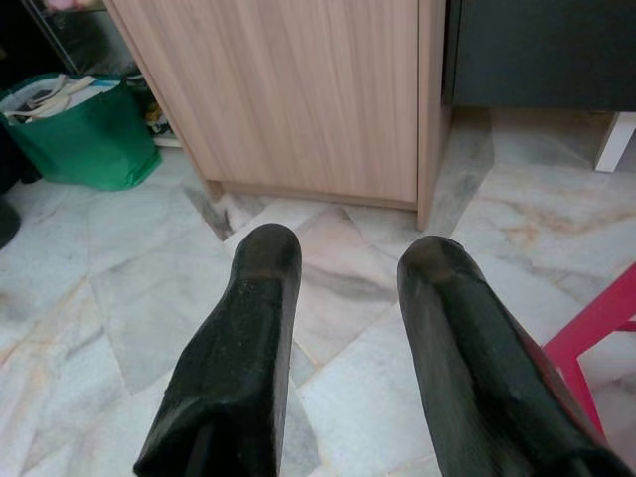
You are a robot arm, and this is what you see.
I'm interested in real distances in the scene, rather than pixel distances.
[request] how far the spot at <317, 416> from the spot at <474, 163>
[reply] 28.9 inches
[request] how far the spot at <100, 273> from the spot at <132, 435>
[reply] 17.5 inches
[request] how far the spot at <342, 60> from the spot at <385, 451>
[reply] 25.3 inches
[request] From the camera, how far is the spot at <385, 451>?
[reply] 25.5 inches
[request] the depth at the spot at <60, 99>?
[reply] 45.7 inches
[request] What is the distance between the camera and the spot at <132, 435>?
[reply] 29.2 inches
[request] Quick one: depth of the spot at <317, 416>?
[reply] 27.7 inches
[request] Which is the more faraway one, the spot at <342, 60> or the spot at <100, 273>?
[reply] the spot at <100, 273>
